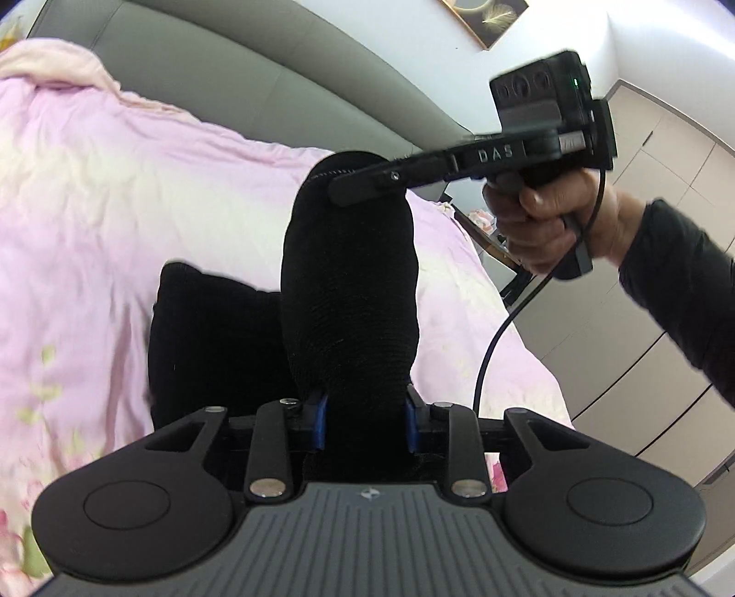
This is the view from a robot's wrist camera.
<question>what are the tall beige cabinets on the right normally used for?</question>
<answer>They're normally used for storing clothes and other household items.</answer>
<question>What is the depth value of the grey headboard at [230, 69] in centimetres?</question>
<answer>74.7 centimetres, roughly.</answer>
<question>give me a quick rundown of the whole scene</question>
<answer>A black knit fabric item is held up in front of a bed with pastel pink bedding and a grey headboard. A hand on the right holds a black gripper device marked DAS next to the top of the fabric, and another black gripper fills the bottom of the view. Beige cabinets stand along the right side of the room.</answer>
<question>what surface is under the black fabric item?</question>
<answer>It's over a bed covered with pale pink, floral bedding.</answer>
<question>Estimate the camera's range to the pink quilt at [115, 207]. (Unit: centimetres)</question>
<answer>29.8 centimetres.</answer>
